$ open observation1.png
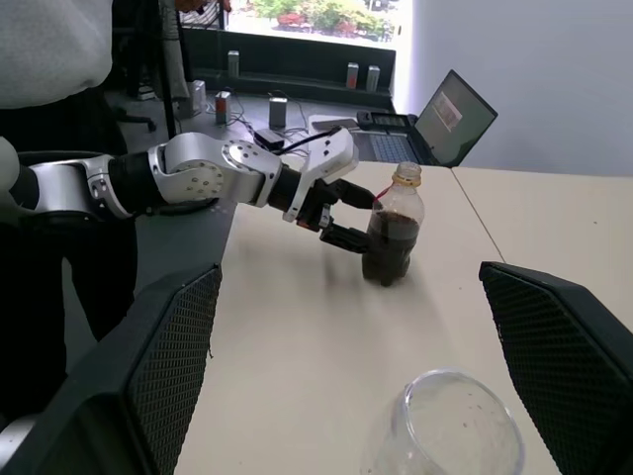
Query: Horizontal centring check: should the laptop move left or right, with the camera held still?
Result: Left.
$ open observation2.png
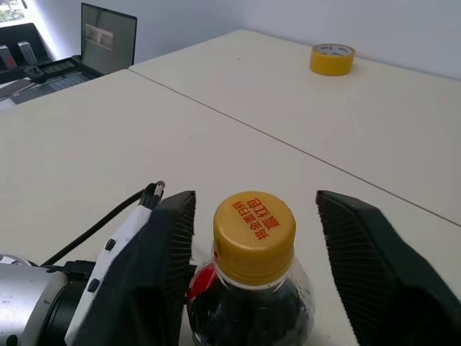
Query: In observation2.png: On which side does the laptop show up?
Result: Left.
